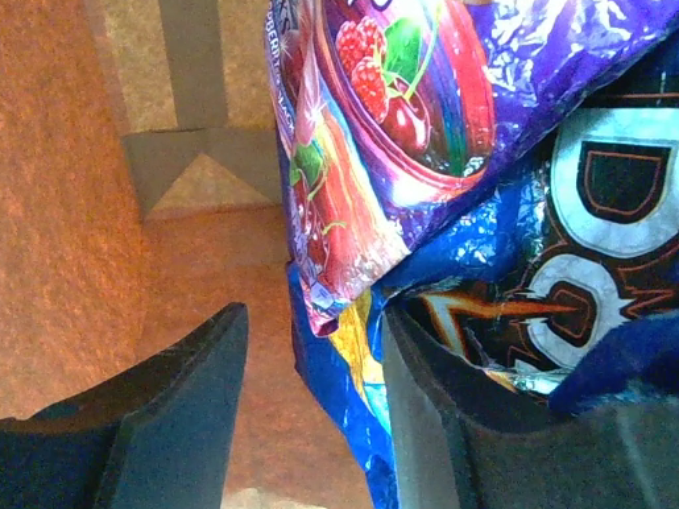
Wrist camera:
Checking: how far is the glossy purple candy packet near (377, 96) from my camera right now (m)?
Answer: 0.107 m
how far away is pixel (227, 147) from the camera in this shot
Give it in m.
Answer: 0.354 m
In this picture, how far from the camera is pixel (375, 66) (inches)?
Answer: 4.1 in
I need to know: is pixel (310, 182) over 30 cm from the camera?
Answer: nope
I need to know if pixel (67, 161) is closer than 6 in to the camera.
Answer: nope
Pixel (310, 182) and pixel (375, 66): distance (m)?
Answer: 0.045 m
